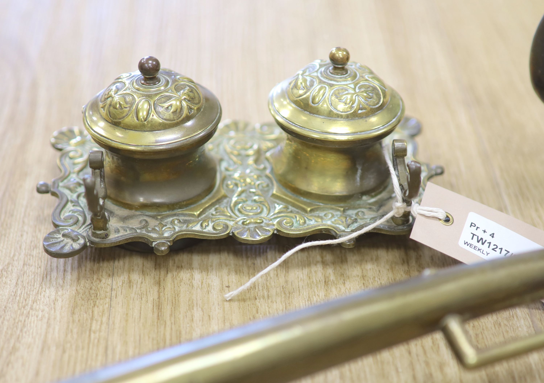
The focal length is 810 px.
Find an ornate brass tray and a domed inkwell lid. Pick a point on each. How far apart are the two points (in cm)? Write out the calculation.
Ornate brass tray: at (223, 207), depth ≈ 39.8 cm
Domed inkwell lid: at (152, 111), depth ≈ 36.8 cm
Offset in the image plane ≈ 5.4 cm
Depth offset = 39.8 - 36.8 = 3.0 cm
Distance = √(offset in the image plane² + depth offset²) = √(5.4² + 3.0²) = 6.2 cm
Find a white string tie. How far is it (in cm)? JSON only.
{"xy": [393, 213], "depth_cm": 38.1}
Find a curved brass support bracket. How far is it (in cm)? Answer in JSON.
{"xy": [96, 194], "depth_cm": 36.4}
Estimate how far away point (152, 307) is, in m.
0.370
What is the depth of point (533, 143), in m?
0.482
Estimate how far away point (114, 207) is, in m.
0.390
